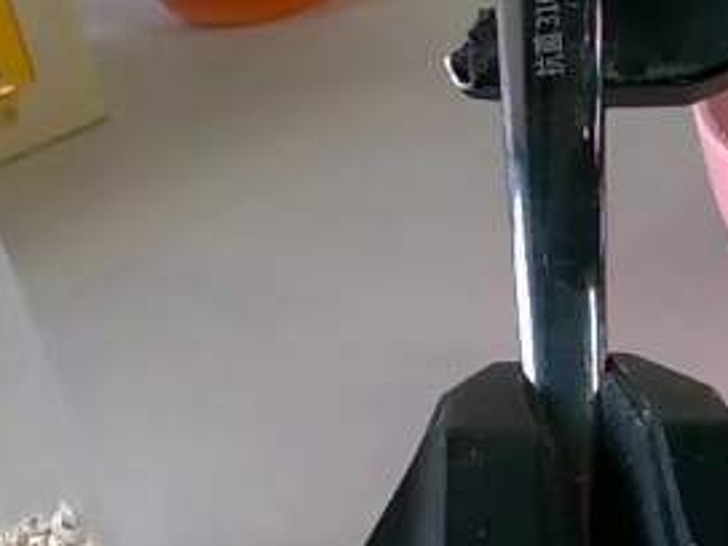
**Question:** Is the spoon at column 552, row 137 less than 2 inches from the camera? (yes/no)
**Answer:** no

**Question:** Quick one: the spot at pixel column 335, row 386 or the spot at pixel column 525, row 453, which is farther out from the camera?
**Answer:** spot at pixel column 335, row 386

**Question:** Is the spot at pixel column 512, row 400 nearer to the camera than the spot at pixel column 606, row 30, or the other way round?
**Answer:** spot at pixel column 512, row 400

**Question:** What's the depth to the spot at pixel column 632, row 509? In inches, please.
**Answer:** 2.9

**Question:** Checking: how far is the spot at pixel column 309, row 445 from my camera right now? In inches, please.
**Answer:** 8.7

